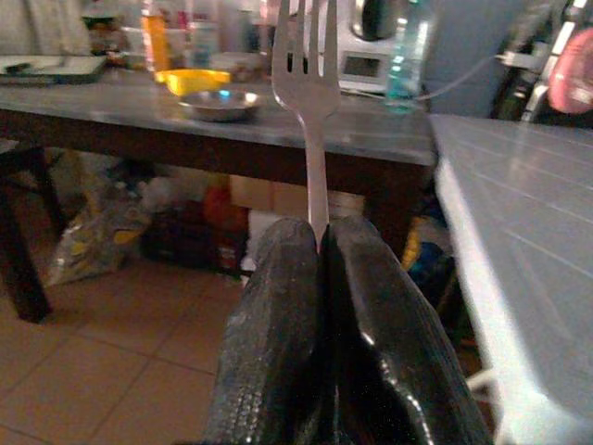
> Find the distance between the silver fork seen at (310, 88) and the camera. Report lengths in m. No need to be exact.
0.13 meters.
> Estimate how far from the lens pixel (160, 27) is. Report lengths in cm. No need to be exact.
94 centimeters.
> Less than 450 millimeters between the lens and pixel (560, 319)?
Yes.
